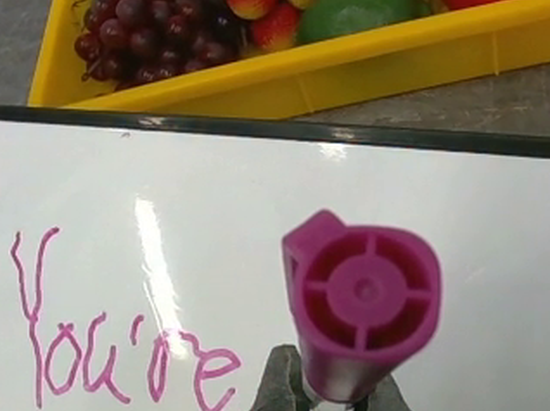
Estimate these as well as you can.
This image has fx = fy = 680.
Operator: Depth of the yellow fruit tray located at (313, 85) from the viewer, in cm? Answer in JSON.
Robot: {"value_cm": 44.8}
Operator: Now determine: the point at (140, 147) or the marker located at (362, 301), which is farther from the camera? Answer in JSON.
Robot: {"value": "point at (140, 147)"}
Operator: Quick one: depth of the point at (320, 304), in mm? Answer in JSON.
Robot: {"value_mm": 61}
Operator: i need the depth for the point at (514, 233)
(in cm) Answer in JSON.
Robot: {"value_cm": 18.0}
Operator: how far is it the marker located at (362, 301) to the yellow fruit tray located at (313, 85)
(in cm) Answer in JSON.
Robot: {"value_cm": 39.7}
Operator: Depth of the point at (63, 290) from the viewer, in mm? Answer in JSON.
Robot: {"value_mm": 255}
